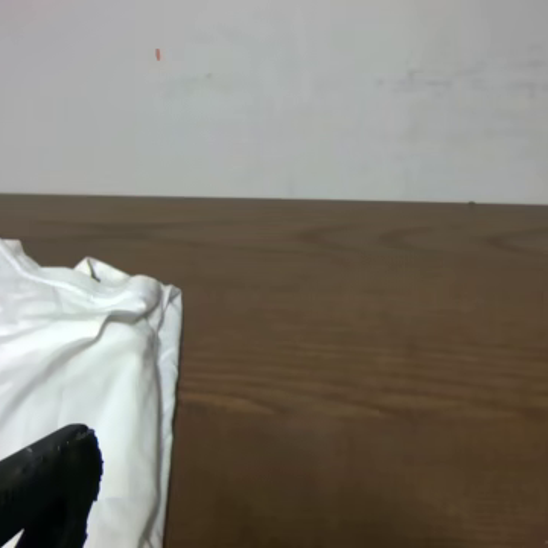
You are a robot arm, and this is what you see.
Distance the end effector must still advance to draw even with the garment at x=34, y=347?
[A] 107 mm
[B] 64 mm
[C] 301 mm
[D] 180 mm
D
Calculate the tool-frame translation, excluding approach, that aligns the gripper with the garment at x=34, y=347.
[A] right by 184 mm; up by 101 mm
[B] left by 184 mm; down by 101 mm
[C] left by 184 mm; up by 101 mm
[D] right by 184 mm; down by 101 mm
B
